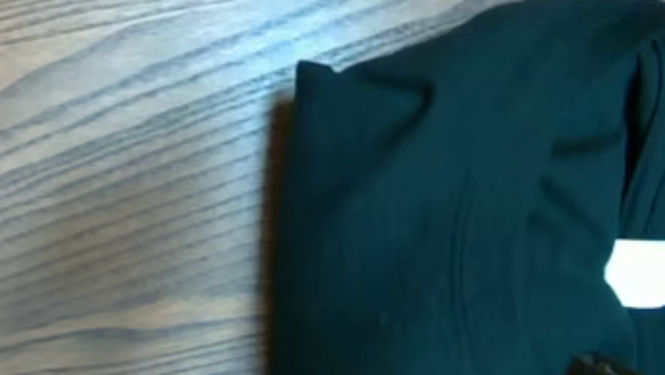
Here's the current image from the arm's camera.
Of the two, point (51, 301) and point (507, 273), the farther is point (51, 301).
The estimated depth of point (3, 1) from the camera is 10.2 inches.
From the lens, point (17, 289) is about 10.5 inches away.
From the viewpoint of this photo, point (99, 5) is 10.5 inches away.
